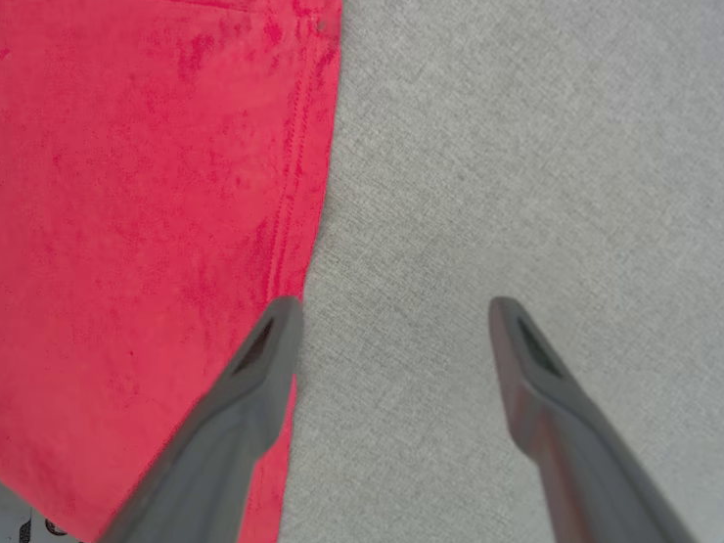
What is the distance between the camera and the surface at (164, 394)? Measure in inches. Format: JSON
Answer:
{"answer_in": 9.1}
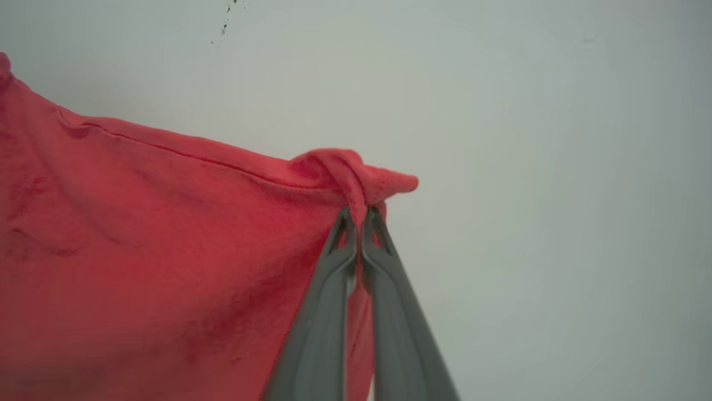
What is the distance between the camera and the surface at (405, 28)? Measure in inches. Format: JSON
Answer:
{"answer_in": 13.6}
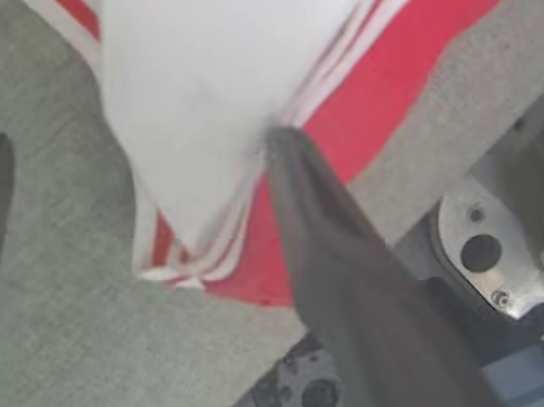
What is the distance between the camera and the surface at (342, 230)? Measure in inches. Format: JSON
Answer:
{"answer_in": 3.5}
